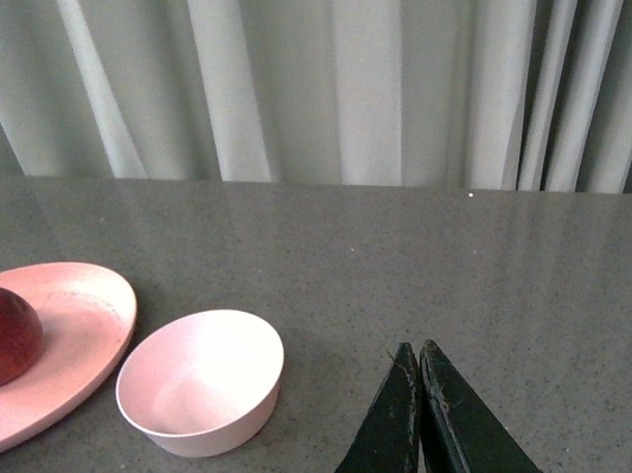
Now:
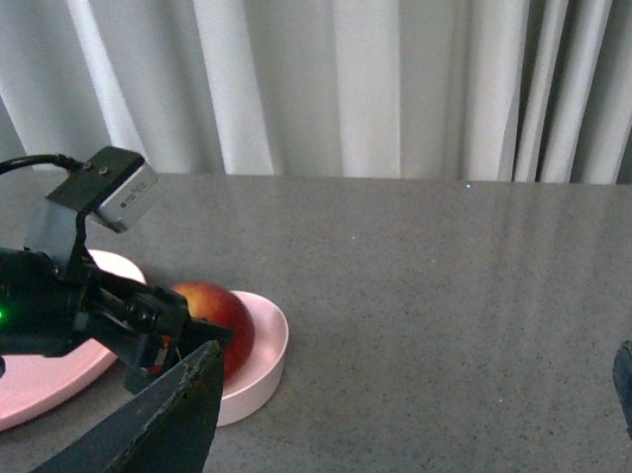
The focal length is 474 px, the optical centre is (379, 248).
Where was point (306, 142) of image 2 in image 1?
[304, 149]
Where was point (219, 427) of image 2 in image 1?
[211, 457]
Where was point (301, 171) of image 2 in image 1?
[299, 177]
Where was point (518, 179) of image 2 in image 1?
[523, 188]
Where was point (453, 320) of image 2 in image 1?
[456, 339]
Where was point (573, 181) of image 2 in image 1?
[579, 191]
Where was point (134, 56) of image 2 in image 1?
[127, 59]
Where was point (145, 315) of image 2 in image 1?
moved
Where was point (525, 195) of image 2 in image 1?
[530, 204]
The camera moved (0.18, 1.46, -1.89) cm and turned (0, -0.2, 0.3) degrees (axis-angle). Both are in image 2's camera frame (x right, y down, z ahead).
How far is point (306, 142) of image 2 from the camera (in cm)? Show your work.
Same point in image 1: (304, 149)
Lens distortion: small
Without the rotation = (304, 149) rotated by (0, 0.2, -0.3) degrees = (305, 149)
Disparity in y = 149 - 142 = 7 px, too small to triangulate
Depth by eye ≈ 72.7 cm
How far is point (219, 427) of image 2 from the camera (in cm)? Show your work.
Same point in image 1: (211, 457)
Lens distortion: small
Without the rotation = (211, 457) rotated by (0, 0.2, -0.3) degrees = (214, 458)
Disparity in y = 458 - 427 = 31 px
Pixels from centre = 458 - 248 = 210 px
Depth = (focal length * move down - pixels from centre * move ahead) / disparity = (474 * 1.46 - 210 * (-1.89)) / 31 = (692.04 - (-396.9)) / 31 = 1088.94 / 31 = 35.1 cm
